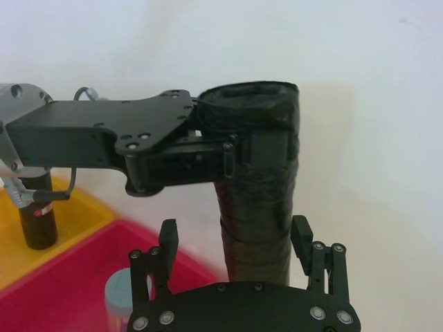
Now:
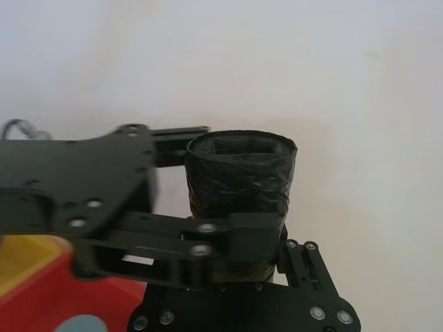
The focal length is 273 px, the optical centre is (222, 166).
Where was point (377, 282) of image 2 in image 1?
[408, 253]
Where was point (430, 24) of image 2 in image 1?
out of view
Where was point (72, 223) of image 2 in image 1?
[129, 146]
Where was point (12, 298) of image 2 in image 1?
[76, 252]
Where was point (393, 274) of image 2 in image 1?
[425, 245]
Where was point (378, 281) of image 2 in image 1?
[408, 251]
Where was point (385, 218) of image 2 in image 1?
[415, 186]
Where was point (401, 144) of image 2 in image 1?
[431, 109]
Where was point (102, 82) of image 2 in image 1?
[149, 65]
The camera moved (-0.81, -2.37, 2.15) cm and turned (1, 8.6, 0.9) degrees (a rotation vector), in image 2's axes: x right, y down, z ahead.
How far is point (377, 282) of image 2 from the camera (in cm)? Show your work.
In image 1: (408, 253)
Lens distortion: small
With the camera's turn undone = (408, 253) rotated by (-1, -8.6, -0.9) degrees = (355, 248)
Parallax in y = 248 - 282 = -34 px
Pixels from centre = 248 - 166 = 82 px
Depth = (focal length * move down - pixels from centre * move ahead) / parallax = (273 * (-2.37) - 82 * 2.15) / (-34) = (-647.01 - 176.3) / (-34) = -823.31 / (-34) = 24.2 cm
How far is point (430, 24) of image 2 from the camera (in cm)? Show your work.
In image 1: out of view, so can't triangulate
Estimated depth ≈ 15.8 cm
